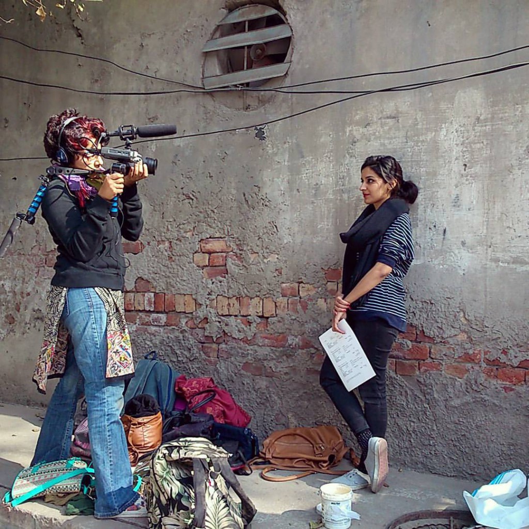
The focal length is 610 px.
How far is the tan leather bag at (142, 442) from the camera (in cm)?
347.5
